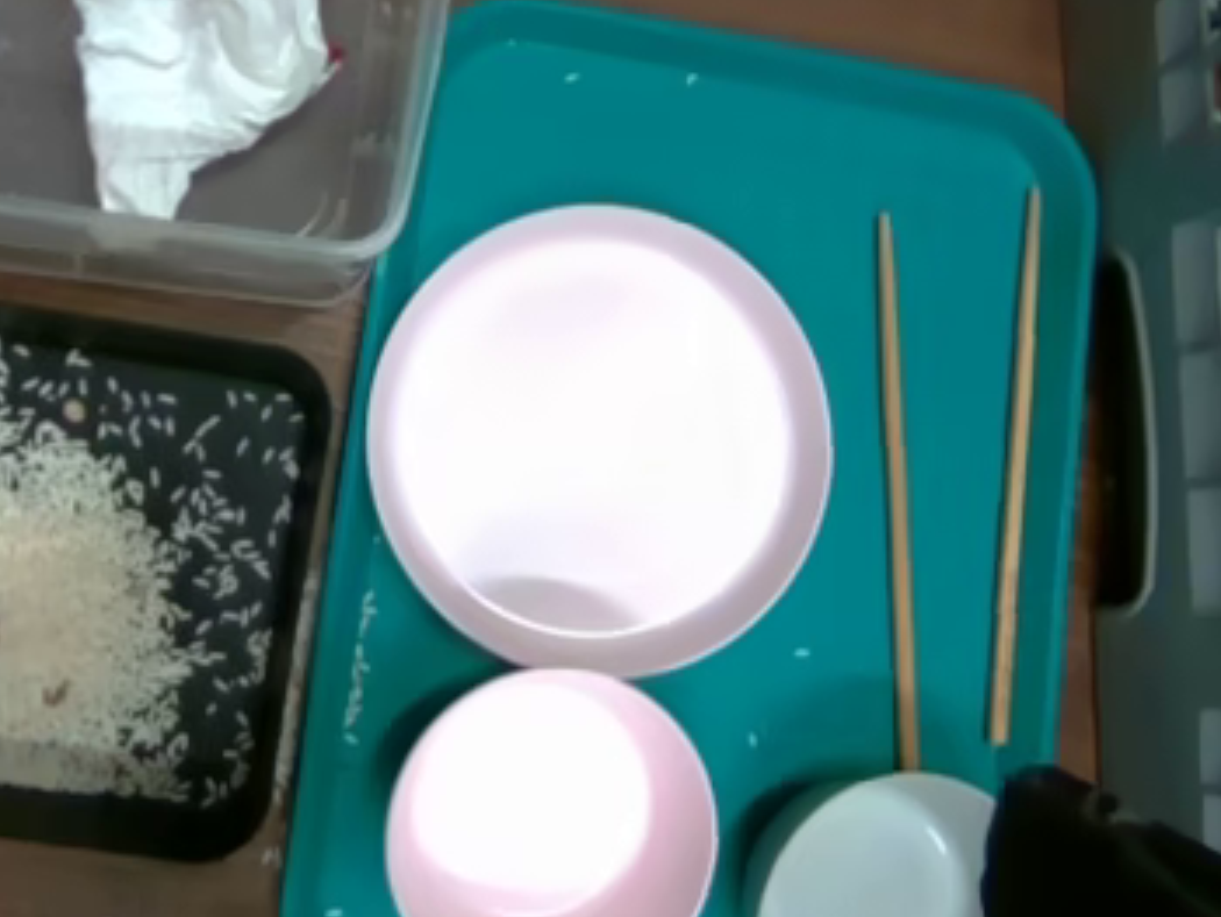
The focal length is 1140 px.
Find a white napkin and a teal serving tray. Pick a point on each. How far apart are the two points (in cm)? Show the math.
White napkin: at (204, 50), depth ≈ 41.5 cm
Teal serving tray: at (751, 137), depth ≈ 48.7 cm
Offset across the image ≈ 22.0 cm
Depth offset = 48.7 - 41.5 = 7.2 cm
Straight-line distance = sqrt(offset across the image^2 + depth offset^2) = sqrt(22.0^2 + 7.2^2) = 23.1 cm
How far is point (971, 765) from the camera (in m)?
0.469
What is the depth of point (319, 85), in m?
0.445
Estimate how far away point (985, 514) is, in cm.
48.1
